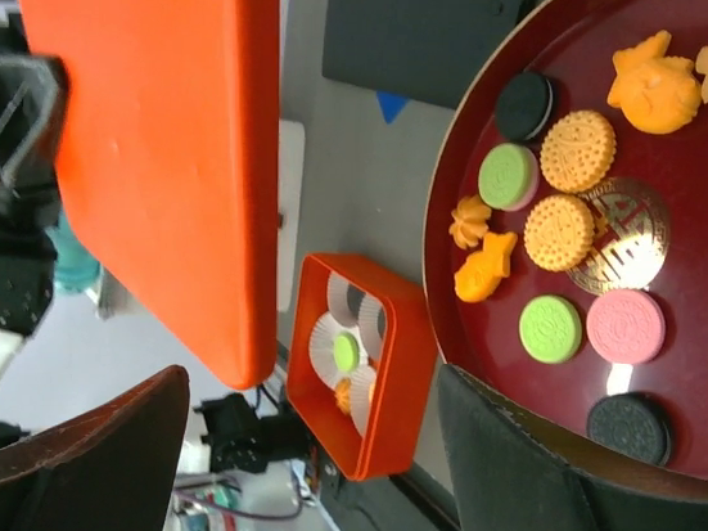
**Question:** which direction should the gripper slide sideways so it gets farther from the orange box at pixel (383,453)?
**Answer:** left

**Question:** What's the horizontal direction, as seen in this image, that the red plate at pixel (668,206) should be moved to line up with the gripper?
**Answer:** left

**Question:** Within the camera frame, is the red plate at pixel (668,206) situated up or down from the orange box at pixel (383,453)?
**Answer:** up

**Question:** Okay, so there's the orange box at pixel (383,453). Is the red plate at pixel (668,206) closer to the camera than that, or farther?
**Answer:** closer

